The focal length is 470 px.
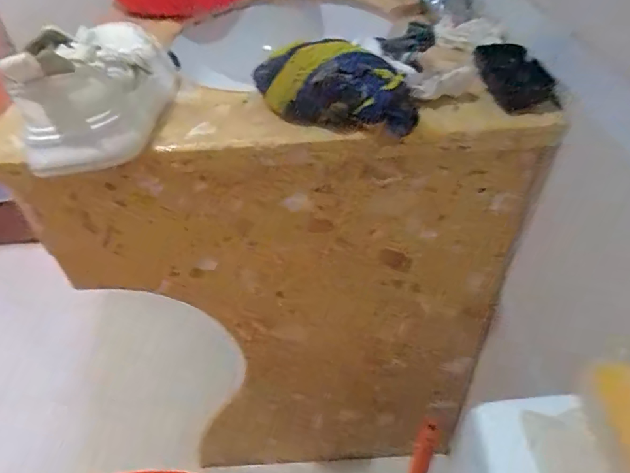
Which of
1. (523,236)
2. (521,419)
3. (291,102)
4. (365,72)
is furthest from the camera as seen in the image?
(523,236)

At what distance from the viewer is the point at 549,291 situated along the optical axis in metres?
0.592

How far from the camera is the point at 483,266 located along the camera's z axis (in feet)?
1.963

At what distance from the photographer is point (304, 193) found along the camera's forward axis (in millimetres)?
497

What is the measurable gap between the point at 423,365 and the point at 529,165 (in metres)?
0.380

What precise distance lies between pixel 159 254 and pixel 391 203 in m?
0.281

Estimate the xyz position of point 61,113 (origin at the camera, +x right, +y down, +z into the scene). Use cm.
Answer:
(-20.0, -9.7, 37.0)

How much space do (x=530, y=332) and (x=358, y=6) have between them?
569mm

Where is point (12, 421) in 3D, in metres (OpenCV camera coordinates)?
(-0.535, 0.326, 0.828)

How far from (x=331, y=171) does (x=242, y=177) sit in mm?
90

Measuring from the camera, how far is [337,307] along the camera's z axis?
25.13 inches

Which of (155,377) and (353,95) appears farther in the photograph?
(155,377)

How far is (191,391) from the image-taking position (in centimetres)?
89.7

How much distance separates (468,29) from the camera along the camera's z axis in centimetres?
55.4

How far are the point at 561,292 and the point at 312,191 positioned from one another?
1.128 ft

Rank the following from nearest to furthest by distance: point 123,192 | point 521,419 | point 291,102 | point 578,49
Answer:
point 521,419 → point 291,102 → point 123,192 → point 578,49

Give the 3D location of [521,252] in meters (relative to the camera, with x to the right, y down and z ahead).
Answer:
(0.257, 0.020, 0.582)

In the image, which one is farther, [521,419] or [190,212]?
[190,212]

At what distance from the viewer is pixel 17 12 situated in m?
1.145

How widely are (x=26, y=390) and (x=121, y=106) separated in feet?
2.240

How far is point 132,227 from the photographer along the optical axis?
0.535 metres

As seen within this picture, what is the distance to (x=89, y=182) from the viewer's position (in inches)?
19.38

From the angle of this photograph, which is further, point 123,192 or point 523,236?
point 523,236
